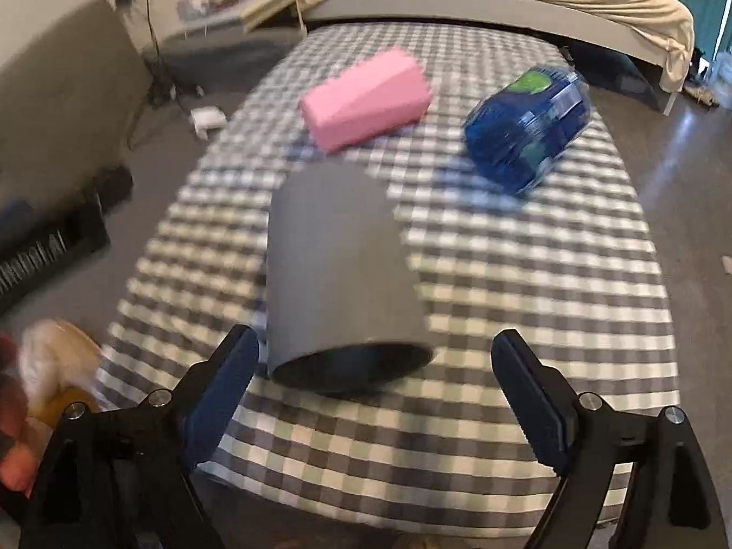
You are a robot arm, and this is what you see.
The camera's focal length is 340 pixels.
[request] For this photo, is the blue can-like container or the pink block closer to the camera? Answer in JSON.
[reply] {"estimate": "blue can-like container"}
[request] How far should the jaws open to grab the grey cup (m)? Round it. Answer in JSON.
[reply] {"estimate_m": 0.06}
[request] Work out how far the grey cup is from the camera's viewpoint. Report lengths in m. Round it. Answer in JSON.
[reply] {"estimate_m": 0.12}
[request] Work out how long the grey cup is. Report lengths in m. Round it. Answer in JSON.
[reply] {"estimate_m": 0.12}
